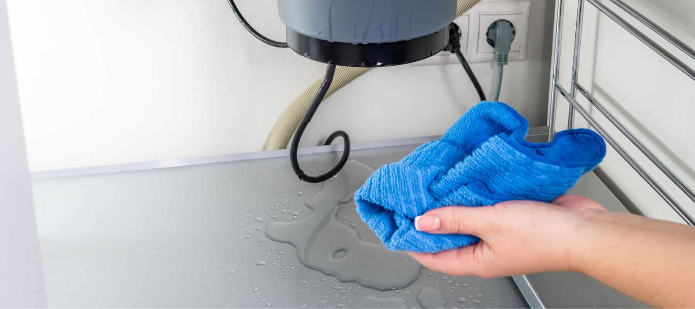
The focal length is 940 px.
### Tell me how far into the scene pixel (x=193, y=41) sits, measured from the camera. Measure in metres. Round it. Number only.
1.28

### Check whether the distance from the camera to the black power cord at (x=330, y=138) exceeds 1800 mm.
No

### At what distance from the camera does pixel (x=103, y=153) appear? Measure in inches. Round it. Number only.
53

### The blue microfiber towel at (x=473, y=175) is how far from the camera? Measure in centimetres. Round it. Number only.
85

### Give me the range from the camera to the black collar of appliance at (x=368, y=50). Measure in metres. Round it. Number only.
0.91

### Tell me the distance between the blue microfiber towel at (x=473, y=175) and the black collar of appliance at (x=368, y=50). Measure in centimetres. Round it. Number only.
16

